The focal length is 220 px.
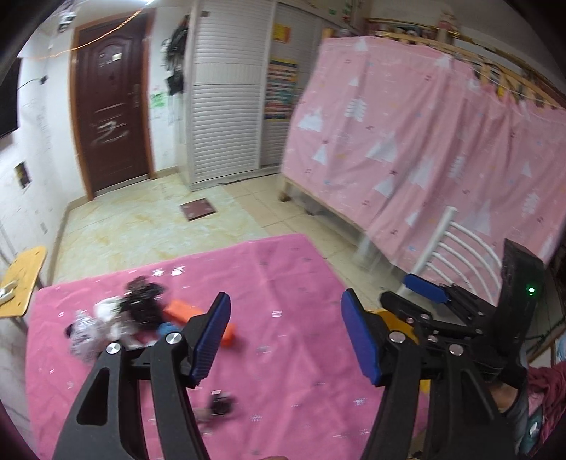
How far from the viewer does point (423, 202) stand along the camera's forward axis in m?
1.003

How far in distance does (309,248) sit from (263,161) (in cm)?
211.4

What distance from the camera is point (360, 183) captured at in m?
1.309

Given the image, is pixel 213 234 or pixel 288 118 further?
pixel 288 118

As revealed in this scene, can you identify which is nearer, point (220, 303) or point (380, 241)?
point (220, 303)

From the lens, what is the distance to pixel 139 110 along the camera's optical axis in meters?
1.591

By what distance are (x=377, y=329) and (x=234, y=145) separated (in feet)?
7.090

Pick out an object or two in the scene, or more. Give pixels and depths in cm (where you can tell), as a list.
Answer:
- small dark scrap (221, 405): 17.4 cm
- yellow bin (393, 320)

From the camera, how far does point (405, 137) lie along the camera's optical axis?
1022 mm

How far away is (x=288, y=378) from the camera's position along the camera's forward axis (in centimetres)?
22.0

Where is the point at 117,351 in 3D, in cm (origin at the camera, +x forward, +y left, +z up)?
(5.6, 6.3, -4.1)

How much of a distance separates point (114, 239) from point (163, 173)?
44.82 inches

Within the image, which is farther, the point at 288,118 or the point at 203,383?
the point at 288,118

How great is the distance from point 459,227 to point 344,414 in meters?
0.524

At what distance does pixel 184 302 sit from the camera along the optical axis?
27.9cm

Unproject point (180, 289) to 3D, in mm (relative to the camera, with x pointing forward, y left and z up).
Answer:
(292, 155, -72)

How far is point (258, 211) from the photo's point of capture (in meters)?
1.827

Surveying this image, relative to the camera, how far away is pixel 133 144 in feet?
5.794
